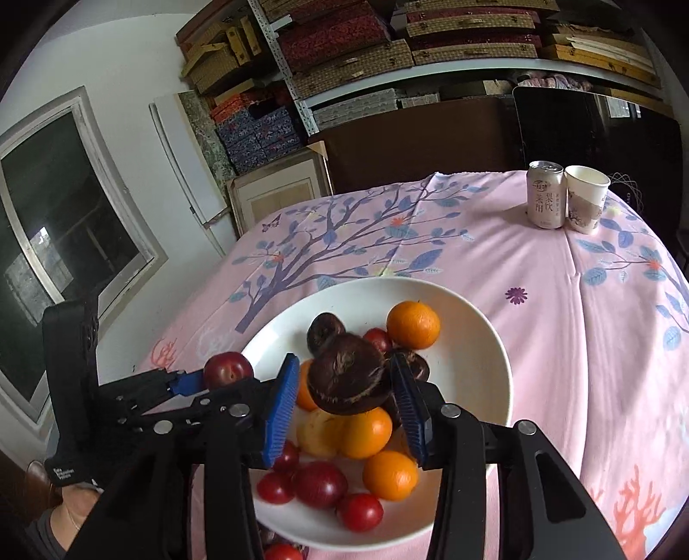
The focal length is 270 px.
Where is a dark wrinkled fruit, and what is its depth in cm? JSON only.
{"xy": [348, 380], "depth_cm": 11.1}
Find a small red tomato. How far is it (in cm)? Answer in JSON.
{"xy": [360, 512], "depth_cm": 12.1}
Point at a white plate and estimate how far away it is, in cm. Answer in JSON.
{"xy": [467, 360], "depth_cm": 19.9}
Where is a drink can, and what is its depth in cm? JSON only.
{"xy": [546, 187], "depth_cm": 26.4}
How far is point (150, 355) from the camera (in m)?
0.38
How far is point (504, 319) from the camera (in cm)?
23.0
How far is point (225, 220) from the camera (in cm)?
146.4
